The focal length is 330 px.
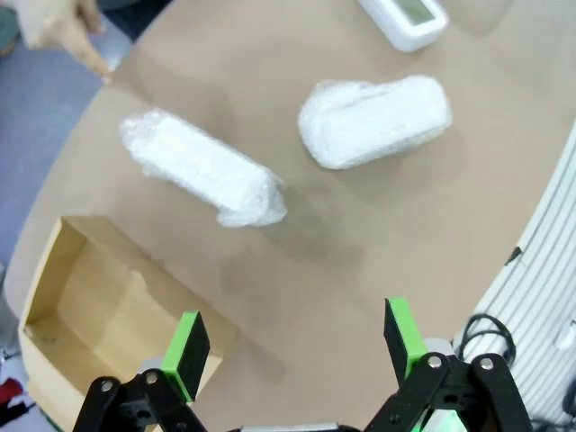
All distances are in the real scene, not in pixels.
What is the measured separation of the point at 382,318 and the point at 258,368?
0.169 m

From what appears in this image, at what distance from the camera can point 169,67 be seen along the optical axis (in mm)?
388

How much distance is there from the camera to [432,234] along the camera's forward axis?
14.68 inches

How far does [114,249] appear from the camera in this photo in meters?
0.333

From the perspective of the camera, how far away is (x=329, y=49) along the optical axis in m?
0.376

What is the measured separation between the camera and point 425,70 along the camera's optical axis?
1.211 ft

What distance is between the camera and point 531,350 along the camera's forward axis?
496 millimetres

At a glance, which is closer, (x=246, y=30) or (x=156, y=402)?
(x=156, y=402)

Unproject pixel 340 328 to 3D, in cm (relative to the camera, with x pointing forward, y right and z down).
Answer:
(38.1, 6.2, 13.0)

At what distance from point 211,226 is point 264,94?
17.3cm

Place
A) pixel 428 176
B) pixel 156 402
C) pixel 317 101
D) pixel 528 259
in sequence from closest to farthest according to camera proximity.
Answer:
pixel 156 402 < pixel 317 101 < pixel 428 176 < pixel 528 259

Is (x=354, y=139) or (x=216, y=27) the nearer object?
(x=354, y=139)

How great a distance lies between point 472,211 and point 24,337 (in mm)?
614

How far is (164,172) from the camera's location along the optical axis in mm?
312

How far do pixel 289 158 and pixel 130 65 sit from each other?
0.894 ft

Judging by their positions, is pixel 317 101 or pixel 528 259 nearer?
pixel 317 101

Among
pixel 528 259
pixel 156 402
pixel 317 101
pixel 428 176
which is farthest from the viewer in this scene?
pixel 528 259

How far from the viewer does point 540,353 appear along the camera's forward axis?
19.49 inches

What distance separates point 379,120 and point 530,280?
1.540 feet

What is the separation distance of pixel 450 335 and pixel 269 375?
241 mm

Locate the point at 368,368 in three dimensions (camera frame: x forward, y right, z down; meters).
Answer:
(0.380, 0.100, 0.188)

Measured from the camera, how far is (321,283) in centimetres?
38.1

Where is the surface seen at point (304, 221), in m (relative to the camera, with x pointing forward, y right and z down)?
(0.381, 0.017, 0.001)
